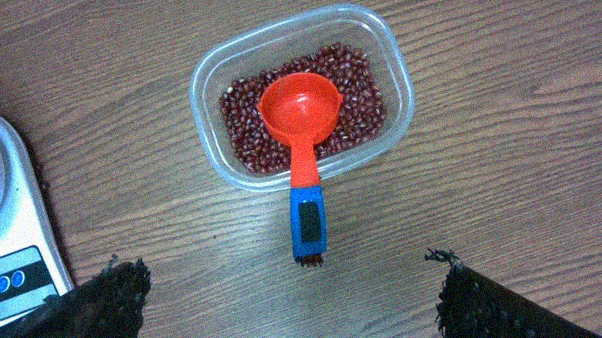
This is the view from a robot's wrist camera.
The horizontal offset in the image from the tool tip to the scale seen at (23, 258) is 25.1 cm to the left.
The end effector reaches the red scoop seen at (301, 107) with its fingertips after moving 0.1 cm to the right, 0.8 cm up and 19.2 cm forward.
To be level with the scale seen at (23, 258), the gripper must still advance 14.2 cm.
